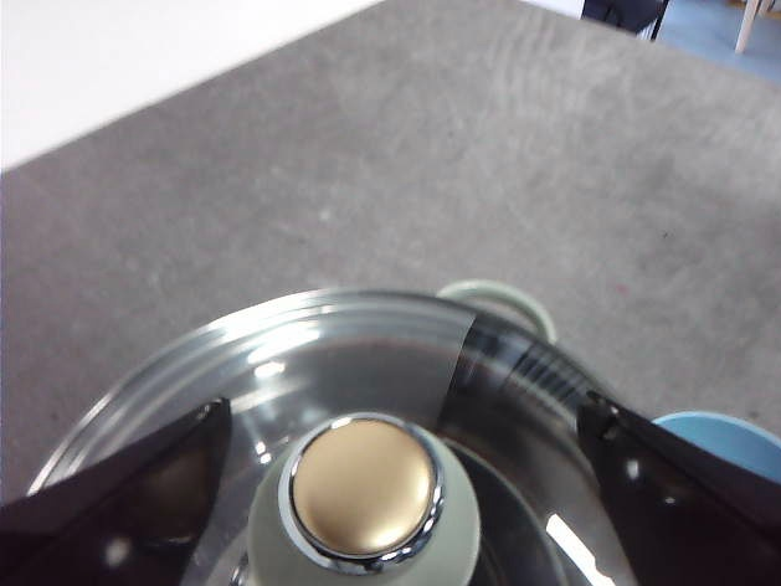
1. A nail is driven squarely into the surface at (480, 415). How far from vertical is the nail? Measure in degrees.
47
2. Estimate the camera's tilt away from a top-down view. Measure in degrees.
41
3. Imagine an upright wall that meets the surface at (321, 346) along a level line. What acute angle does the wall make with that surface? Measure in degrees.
57
